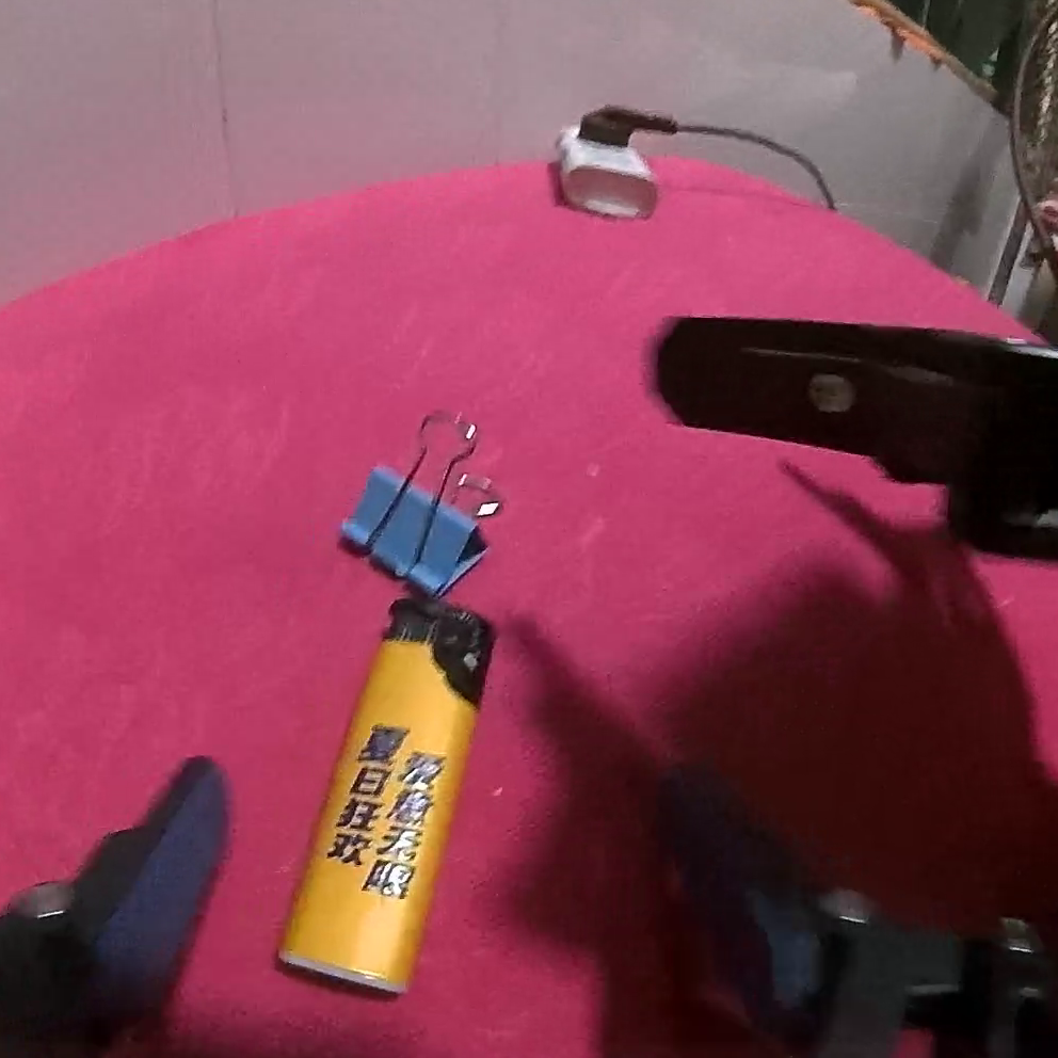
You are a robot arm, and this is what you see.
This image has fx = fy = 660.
Edge to edge, the yellow lighter at (377, 849) spans 0.023 m.
